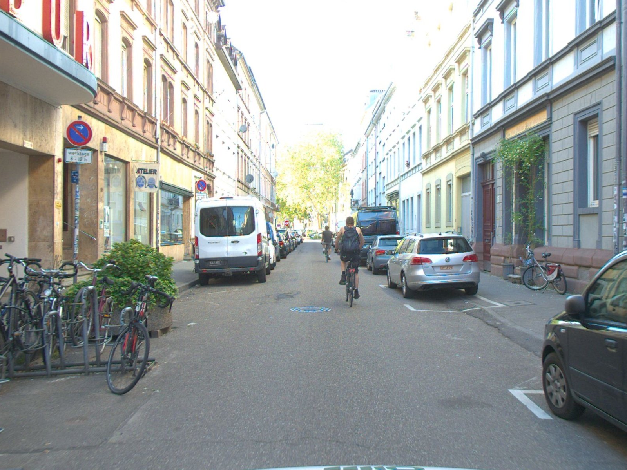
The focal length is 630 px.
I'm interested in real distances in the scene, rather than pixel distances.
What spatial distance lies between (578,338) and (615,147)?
8563 mm

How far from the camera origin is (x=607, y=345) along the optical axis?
14.7 feet

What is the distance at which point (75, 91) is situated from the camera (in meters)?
13.1

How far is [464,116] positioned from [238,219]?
11478 millimetres

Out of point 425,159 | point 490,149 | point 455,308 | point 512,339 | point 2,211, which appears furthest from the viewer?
point 425,159

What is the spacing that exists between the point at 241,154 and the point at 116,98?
33446 mm

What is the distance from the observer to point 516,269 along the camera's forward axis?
18.1m

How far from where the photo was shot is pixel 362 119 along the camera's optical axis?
7316 centimetres

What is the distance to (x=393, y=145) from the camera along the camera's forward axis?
1817 inches

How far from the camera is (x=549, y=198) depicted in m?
16.6

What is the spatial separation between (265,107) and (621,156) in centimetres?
5907

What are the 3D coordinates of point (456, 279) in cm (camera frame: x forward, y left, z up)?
(1422, -324, -97)

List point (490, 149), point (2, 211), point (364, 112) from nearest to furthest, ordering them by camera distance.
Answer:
point (2, 211)
point (490, 149)
point (364, 112)

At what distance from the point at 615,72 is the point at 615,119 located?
883 millimetres

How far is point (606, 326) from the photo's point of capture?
4.57 meters

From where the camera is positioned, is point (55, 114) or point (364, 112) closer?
point (55, 114)

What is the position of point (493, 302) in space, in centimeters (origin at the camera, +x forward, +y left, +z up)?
(1336, -384, -137)

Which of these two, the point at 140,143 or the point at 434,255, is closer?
the point at 434,255

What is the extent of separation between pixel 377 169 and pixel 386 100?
33.0ft

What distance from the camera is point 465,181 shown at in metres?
25.7

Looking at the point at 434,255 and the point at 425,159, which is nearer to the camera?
the point at 434,255

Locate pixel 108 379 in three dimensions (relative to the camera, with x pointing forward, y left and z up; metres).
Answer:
(6.29, 2.00, -1.35)

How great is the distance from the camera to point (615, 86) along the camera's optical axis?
483 inches
